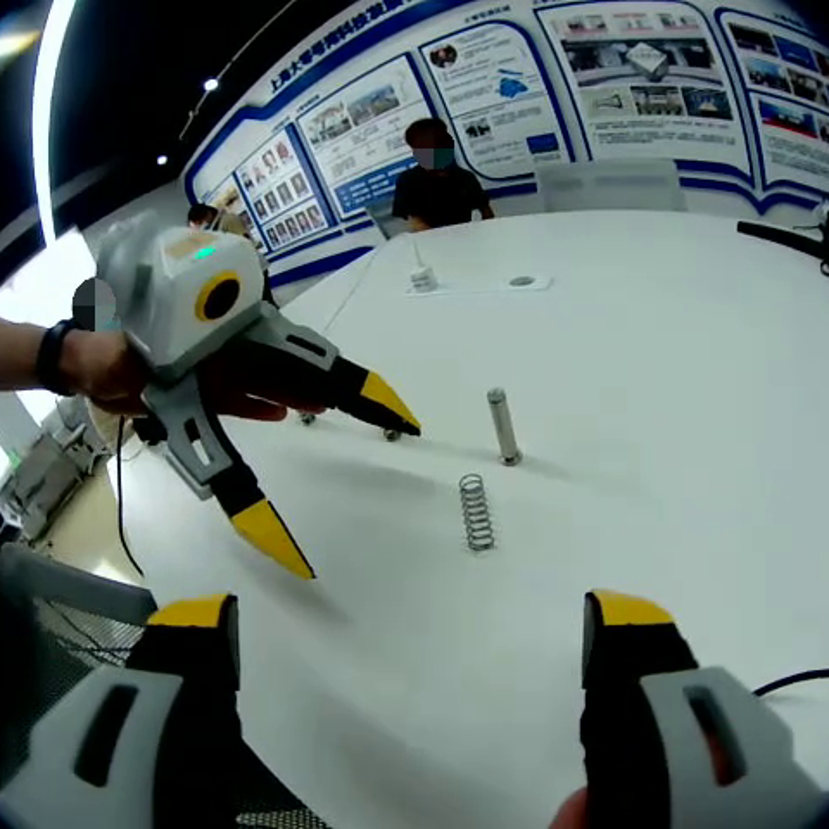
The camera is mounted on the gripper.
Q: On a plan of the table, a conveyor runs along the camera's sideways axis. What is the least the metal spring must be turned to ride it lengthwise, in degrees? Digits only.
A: 87
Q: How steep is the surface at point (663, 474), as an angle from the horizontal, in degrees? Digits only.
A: 0
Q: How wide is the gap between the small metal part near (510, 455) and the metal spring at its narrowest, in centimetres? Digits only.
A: 2.0
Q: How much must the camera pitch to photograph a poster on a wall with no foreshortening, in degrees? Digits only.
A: 35
